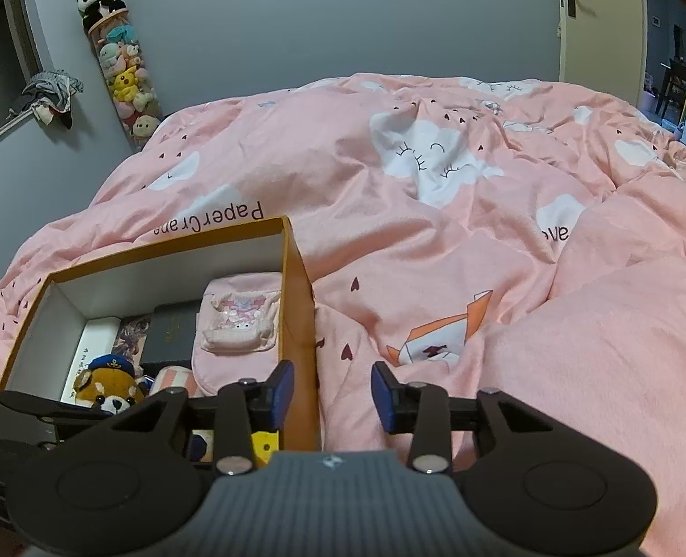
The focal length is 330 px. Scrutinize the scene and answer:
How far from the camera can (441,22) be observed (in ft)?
4.119

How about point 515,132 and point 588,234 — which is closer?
point 588,234

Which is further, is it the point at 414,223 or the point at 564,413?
the point at 414,223

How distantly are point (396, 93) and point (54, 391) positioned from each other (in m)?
0.779

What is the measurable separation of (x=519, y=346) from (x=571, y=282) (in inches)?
5.89

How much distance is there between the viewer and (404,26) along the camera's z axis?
4.245 feet

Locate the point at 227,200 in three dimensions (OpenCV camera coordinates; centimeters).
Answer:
(-14.7, -10.1, 40.2)

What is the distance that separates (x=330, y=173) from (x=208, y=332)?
0.782ft

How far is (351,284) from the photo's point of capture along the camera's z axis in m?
0.324

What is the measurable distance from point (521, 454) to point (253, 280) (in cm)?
26.0

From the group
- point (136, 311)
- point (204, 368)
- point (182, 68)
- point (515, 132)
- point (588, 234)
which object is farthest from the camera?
point (182, 68)

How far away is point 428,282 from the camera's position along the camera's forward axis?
0.302 metres

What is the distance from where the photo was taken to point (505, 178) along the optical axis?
0.410m

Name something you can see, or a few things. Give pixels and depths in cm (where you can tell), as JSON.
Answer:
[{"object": "pink duvet", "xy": [428, 266], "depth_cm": 32.3}, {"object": "door", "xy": [602, 34]}]

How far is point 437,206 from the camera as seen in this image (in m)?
0.405

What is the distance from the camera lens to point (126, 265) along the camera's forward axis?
0.276 metres

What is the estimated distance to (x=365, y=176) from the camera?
0.392 meters

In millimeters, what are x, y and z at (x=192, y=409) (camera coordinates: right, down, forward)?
(-43, 37, 83)
